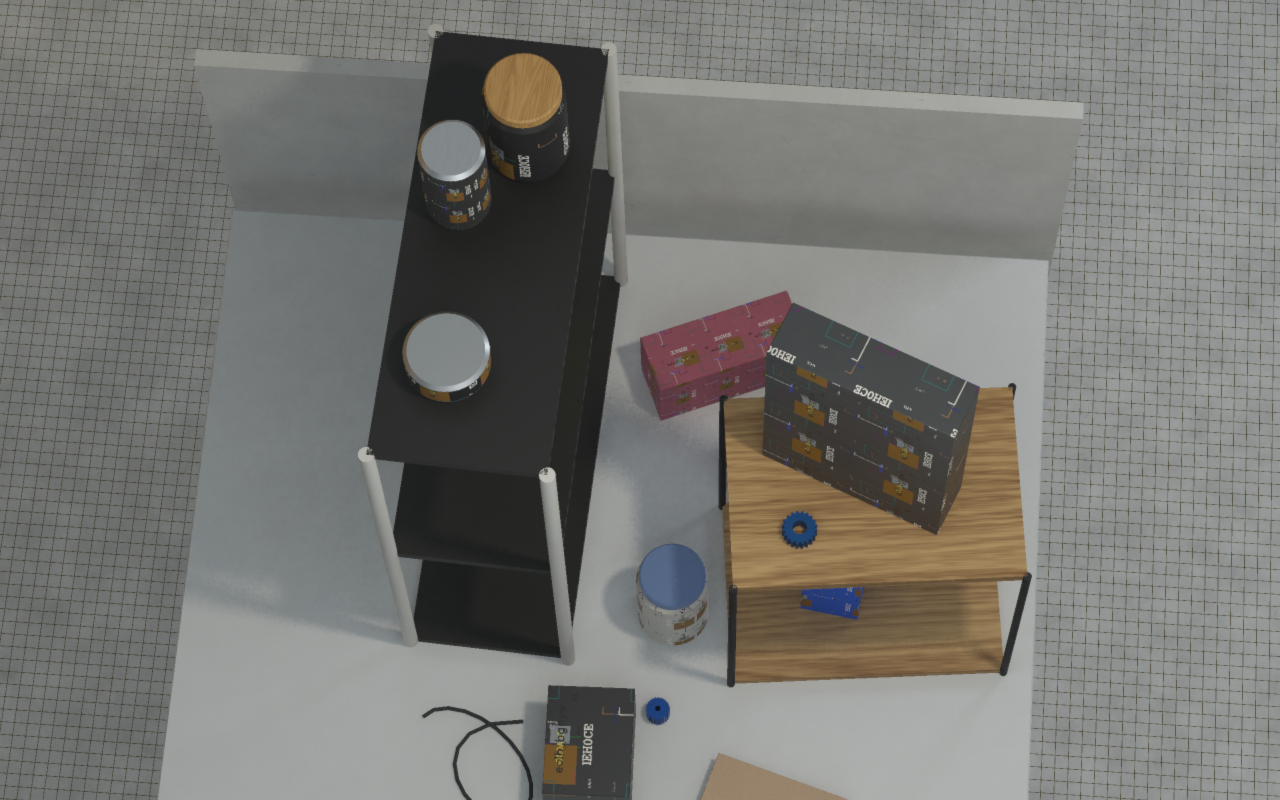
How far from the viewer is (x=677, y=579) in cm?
398.3

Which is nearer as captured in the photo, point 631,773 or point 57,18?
point 631,773

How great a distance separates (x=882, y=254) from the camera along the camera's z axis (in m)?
4.269

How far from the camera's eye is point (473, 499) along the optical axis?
3.845m

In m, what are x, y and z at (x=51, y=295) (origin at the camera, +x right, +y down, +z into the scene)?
(-0.826, -0.147, 5.122)

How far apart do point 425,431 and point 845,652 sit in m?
0.720

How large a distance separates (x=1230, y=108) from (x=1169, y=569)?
2.309 feet

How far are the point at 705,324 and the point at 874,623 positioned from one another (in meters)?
0.388

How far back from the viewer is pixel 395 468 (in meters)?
4.180

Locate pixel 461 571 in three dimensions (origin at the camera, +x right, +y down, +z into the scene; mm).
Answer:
(-202, 194, 4122)

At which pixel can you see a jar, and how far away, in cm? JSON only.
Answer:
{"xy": [672, 594], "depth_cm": 397.7}

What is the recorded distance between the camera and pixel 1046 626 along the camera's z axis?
491.8 centimetres

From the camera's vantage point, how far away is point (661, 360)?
13.524 feet

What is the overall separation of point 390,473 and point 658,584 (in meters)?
0.382

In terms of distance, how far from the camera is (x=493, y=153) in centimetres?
363.2

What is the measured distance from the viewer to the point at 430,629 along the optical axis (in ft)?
13.441

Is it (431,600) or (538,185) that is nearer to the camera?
(538,185)
